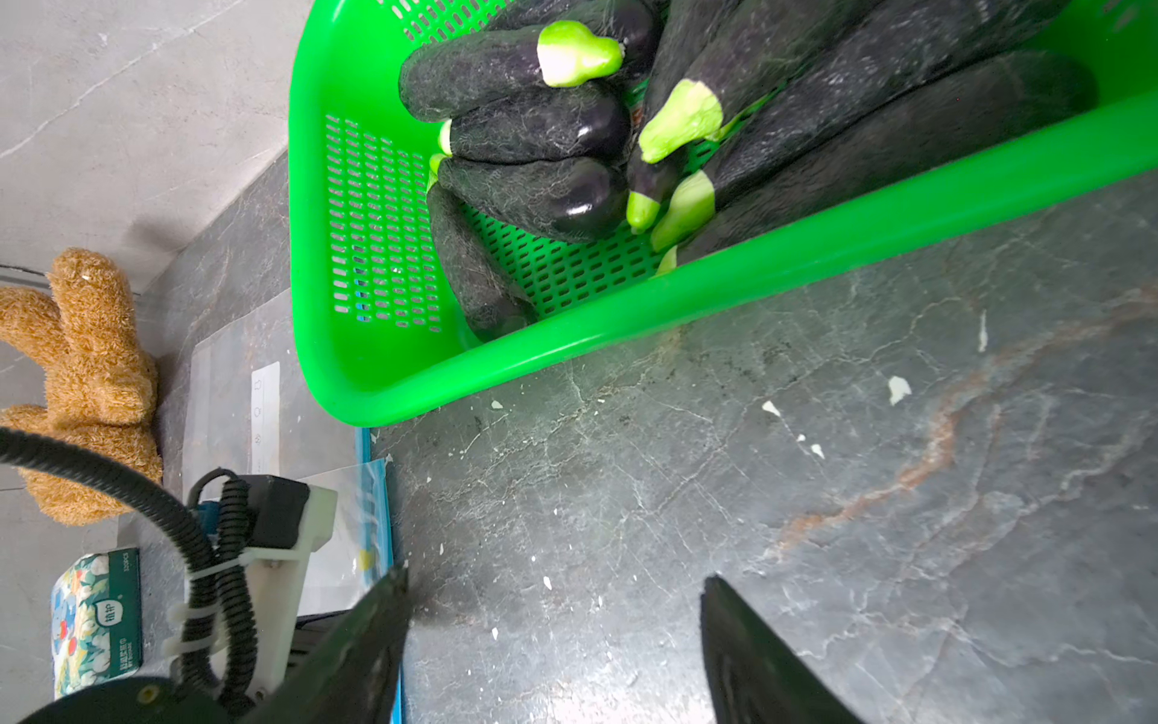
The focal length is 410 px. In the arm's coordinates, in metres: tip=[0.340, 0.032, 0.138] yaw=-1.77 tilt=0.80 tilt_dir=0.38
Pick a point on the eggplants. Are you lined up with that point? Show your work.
Eggplants: at (532, 187)
Where the gripper would land, going straight down: (684, 515)
Gap right in the image ~ -0.059 m
Gap up in the image ~ 0.157 m
Image right, in the arm's axes = (cos(yaw), sin(yaw)) = (cos(-1.77), sin(-1.77)) = (-0.198, -0.980)
Image up, in the arm's axes = (-sin(yaw), cos(yaw)) = (0.980, -0.198)
Move = gap right * image right + gap up * image up = -0.059 * (-0.198, -0.980) + 0.157 * (0.980, -0.198) = (0.166, 0.027) m
Target = tip + move = (0.340, 0.032) + (0.166, 0.027) = (0.506, 0.059) m
Length of the move = sqrt(0.166**2 + 0.027**2) = 0.168 m
Lined up (within 0.02 m)? 0.168 >= 0.02, so no
